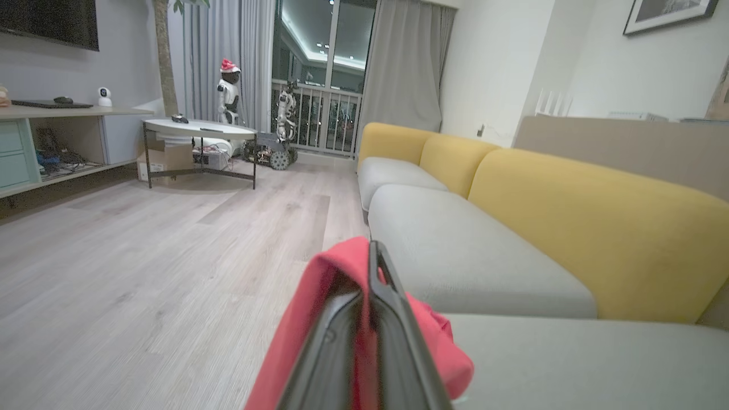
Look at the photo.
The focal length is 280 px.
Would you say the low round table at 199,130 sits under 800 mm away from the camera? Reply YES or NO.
NO
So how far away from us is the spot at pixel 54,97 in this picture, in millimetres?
It's roughly 1745 mm from the lens.
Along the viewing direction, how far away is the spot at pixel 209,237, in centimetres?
149.3 cm, roughly.
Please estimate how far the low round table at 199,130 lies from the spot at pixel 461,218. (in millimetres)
They're about 1782 mm apart.
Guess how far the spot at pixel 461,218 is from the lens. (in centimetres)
It's 121.6 cm away.
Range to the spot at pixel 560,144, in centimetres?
That's 147.2 cm.
